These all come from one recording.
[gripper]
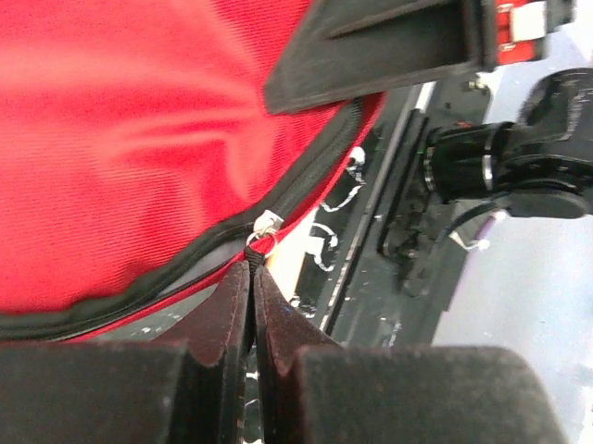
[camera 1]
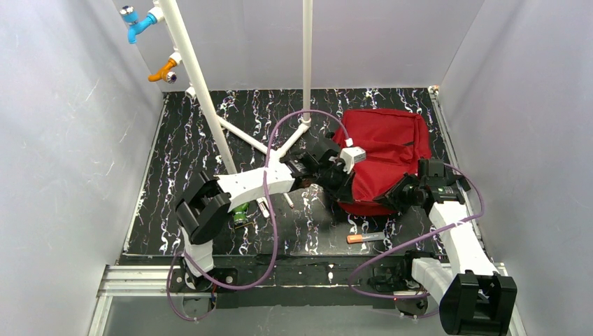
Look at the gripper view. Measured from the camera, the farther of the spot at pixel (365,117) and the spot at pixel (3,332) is the spot at pixel (365,117).
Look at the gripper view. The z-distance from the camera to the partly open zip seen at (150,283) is 160 mm.
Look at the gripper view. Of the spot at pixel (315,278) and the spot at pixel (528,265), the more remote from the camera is the spot at pixel (528,265).
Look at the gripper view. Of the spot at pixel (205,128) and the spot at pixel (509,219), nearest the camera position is the spot at pixel (205,128).
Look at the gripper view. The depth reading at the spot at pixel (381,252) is 342 mm.
